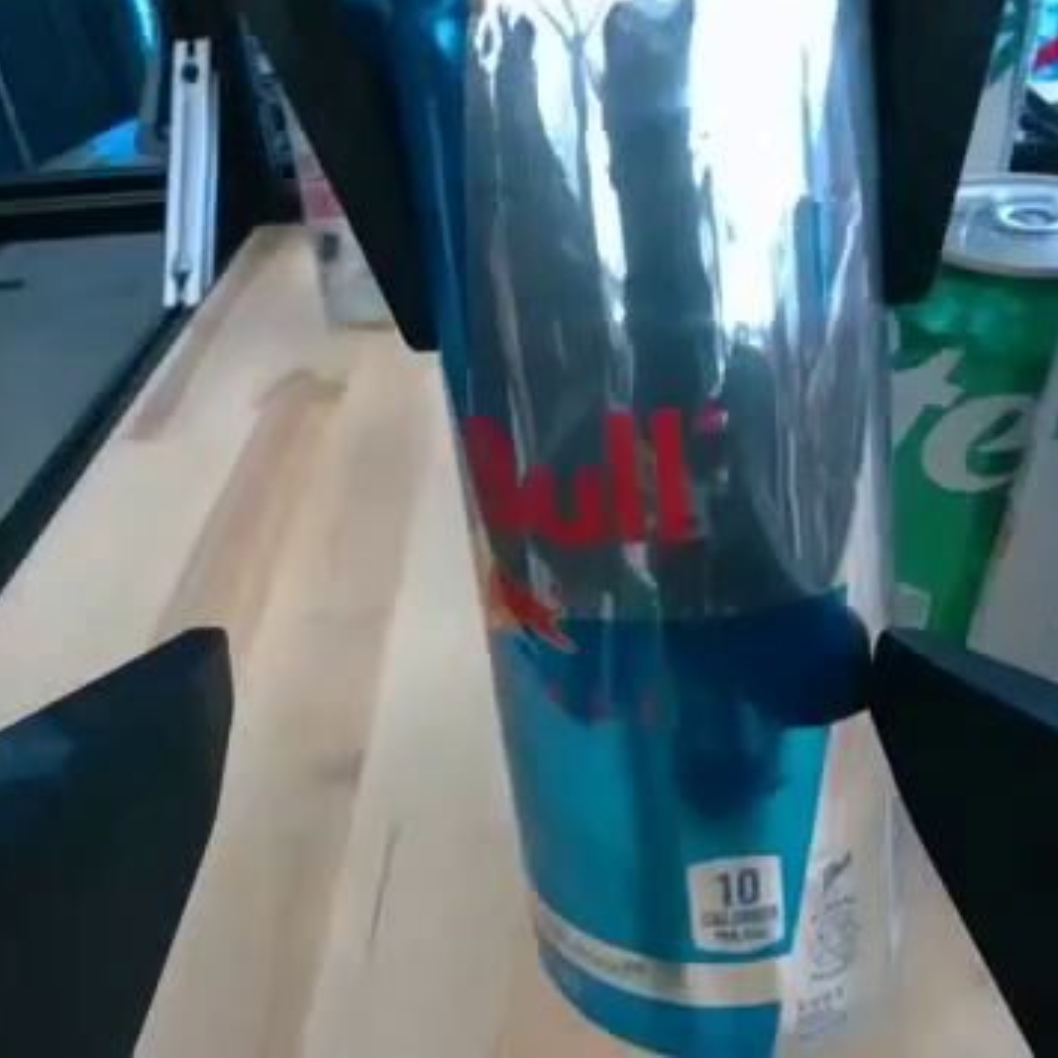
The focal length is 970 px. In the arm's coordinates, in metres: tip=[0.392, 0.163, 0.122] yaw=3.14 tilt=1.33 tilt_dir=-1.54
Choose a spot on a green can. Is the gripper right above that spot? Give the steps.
Green can: pixel (976, 340)
Going straight down, the gripper lands at: (580, 683)
Offset right in the image ≈ 0.091 m
Offset up in the image ≈ 0.109 m
Image right, in the arm's axes = (cos(yaw), sin(yaw)) = (cos(3.14), sin(3.14)) = (-1.000, 0.002)
Image up, in the arm's axes = (-sin(yaw), cos(yaw)) = (-0.002, -1.000)
Move = offset right · image right + offset up · image up = 0.091 · (-1.000, 0.002) + 0.109 · (-0.002, -1.000) = (-0.091, -0.109) m
New position = tip + move = (0.392, 0.163) + (-0.091, -0.109) = (0.301, 0.054) m
Length of the move = √((-0.091)² + (-0.109)²) = 0.142 m
Lined up (within 0.02 m)? 0.142 ≥ 0.02, so no
